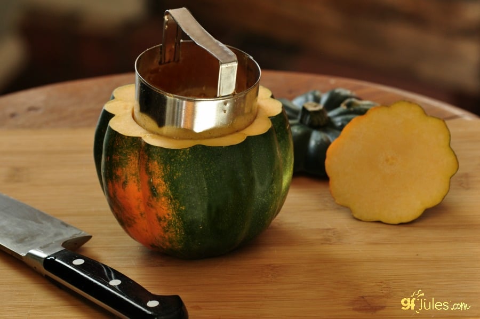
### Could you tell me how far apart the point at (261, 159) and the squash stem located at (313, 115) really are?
approximately 14.5 cm

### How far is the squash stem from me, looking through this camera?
approximately 70.9 cm

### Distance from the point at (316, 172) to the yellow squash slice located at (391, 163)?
approximately 6.7 cm

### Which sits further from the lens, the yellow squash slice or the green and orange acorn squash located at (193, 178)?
the yellow squash slice

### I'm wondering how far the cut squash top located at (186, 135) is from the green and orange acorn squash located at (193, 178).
approximately 2.6 cm

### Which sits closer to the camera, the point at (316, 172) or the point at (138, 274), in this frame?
the point at (138, 274)

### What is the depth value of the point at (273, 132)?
approximately 58.5 cm

